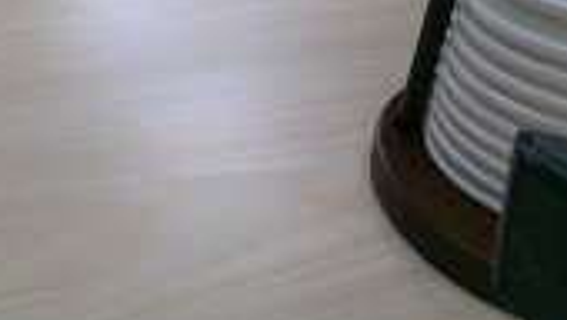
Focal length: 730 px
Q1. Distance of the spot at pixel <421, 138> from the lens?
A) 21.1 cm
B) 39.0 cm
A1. A

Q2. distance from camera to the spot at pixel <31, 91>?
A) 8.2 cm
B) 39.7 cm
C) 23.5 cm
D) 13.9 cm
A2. C

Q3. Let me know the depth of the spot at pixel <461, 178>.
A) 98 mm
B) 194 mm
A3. B

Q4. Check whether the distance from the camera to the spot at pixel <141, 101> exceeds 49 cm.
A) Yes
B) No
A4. B

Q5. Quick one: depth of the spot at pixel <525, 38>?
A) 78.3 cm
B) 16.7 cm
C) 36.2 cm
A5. B

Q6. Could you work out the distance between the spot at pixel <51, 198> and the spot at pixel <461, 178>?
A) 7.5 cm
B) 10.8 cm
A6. B

